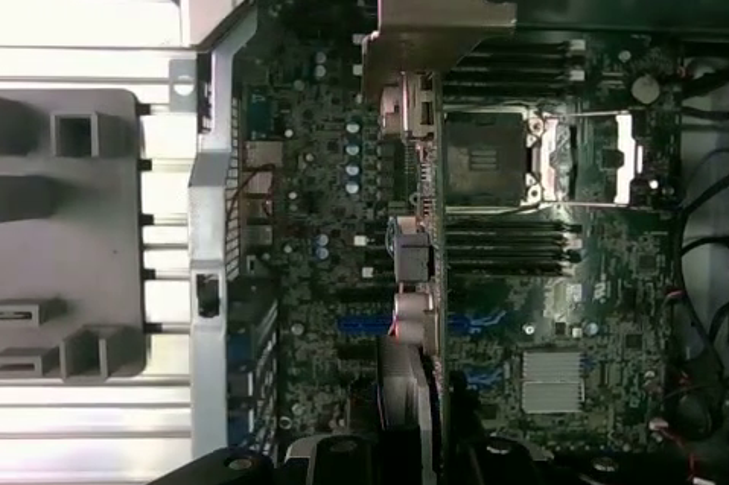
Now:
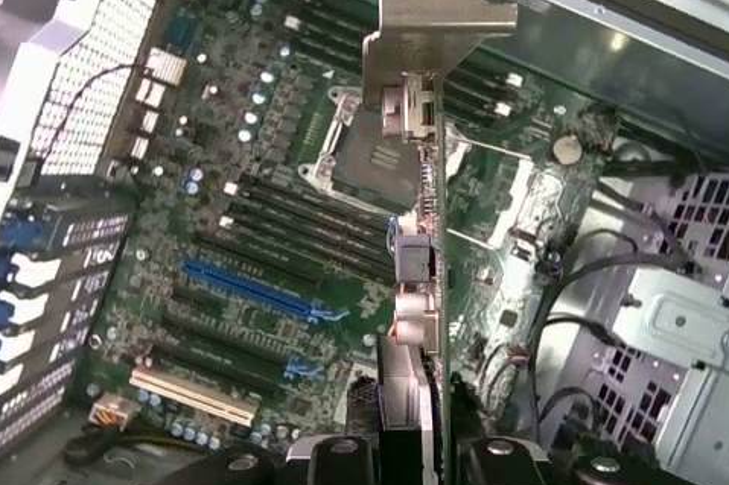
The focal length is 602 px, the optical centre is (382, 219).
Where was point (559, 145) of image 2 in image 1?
[636, 87]
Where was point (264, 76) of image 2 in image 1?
[349, 128]
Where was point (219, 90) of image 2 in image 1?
[313, 156]
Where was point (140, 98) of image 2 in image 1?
[250, 190]
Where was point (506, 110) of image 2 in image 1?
[580, 75]
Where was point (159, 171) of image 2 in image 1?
[288, 249]
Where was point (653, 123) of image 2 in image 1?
[715, 35]
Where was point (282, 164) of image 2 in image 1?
[393, 201]
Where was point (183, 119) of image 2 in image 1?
[292, 194]
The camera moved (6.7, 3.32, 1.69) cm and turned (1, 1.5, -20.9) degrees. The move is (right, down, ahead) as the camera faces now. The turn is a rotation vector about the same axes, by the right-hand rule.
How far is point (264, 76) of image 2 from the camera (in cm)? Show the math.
Same point in image 1: (349, 128)
Lens distortion: small
Corrected for the turn = (349, 128) rotated by (-1, -1.5, 20.9) degrees = (366, 130)
Disparity in x = 366 - 264 = 102 px
Pixels from centre = 366 - 382 = -16 px
Depth = (focal length * move right - pixels from centre * move ahead) / disparity = (602 * 6.7 - (-16) * 1.69) / 102 = (4033.4 - (-27.04)) / 102 = 4060.44 / 102 = 39.8 cm
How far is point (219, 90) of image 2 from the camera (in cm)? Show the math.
Same point in image 1: (313, 156)
Lens distortion: small
Corrected for the turn = (313, 156) rotated by (-1, -1.5, 20.9) degrees = (323, 143)
Disparity in x = 323 - 219 = 104 px
Pixels from centre = 323 - 382 = -59 px
Depth = (focal length * move right - pixels from centre * move ahead) / disparity = (602 * 6.7 - (-59) * 1.69) / 104 = (4033.4 - (-99.71)) / 104 = 4133.11 / 104 = 39.7 cm
